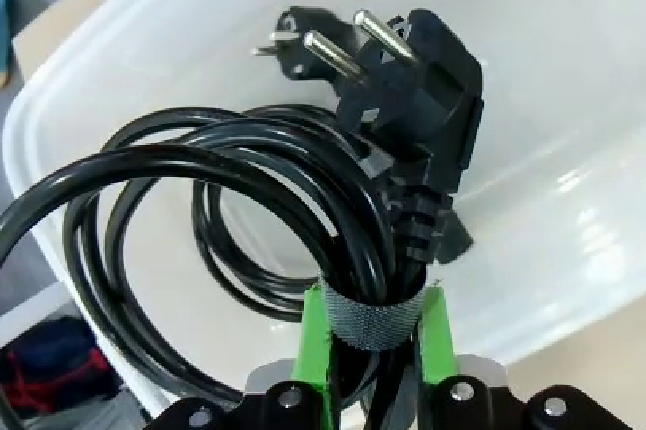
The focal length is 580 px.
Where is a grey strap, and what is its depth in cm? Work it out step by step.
Position in the image: (371, 327)
Edge pixels: (328, 313), (415, 321)
Apparent size = √((415 - 328)² + (321 - 313)²) = 87 px
Physical size ≈ 2.1 cm
Distance from the camera = focal length · physical size / apparent size = 580 · 2.1 / 87 = 14.0 cm
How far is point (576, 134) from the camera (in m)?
0.306
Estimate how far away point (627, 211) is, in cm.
25.9
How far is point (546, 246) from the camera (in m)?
0.285
